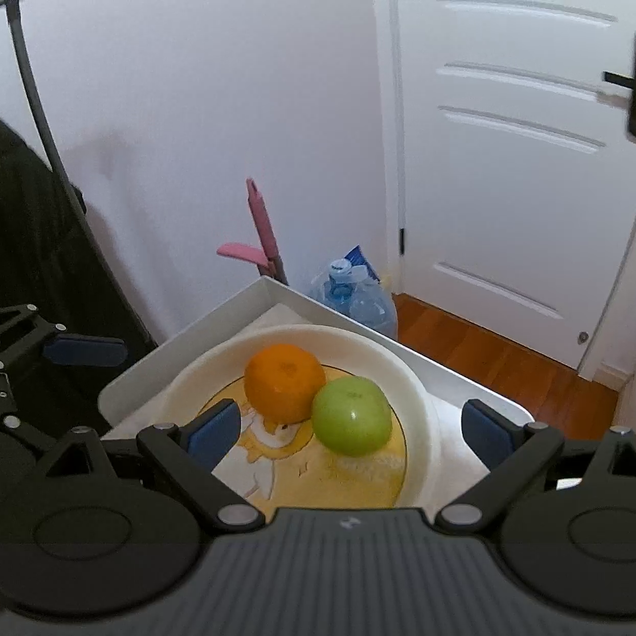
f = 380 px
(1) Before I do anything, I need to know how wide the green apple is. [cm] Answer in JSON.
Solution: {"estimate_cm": 5.0}
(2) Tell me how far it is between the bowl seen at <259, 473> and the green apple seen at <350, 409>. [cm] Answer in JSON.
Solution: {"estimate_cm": 8.4}
